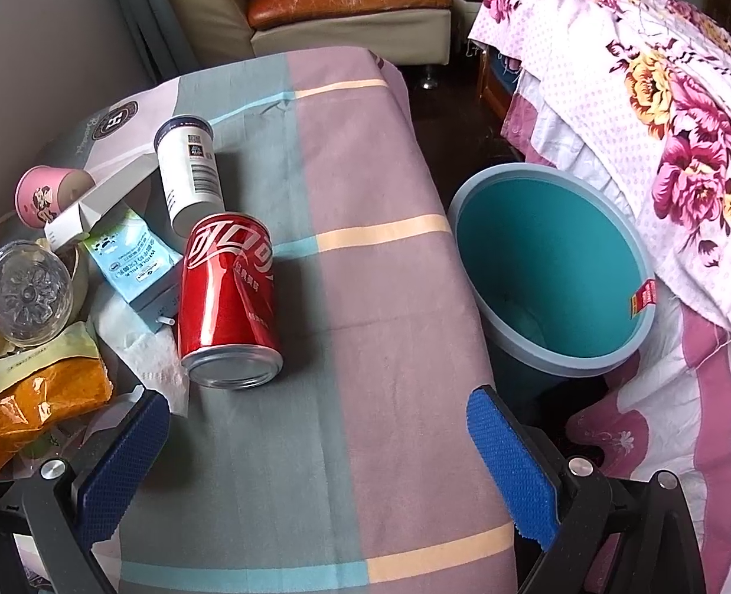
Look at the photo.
**Question:** In three-dimensional space, how far apart are the surface at (417,473) and the bin located at (554,276)?
**Answer:** 15.3 inches

**Question:** What's the range from the camera to the red can located at (229,300)?
**Answer:** 6.8 inches

**Question:** So how much further back is the bin located at (554,276) than the surface at (270,110), then?
**Answer:** 4.9 inches

**Question:** Tell me the distance from the viewpoint to the surface at (417,473).
**Answer:** 7.1 inches

**Question:** Give me the range from the camera to the surface at (90,273).
**Answer:** 9.5 inches

**Question:** How far is the surface at (180,243) from where the picture was taken?
**Answer:** 10.4 inches

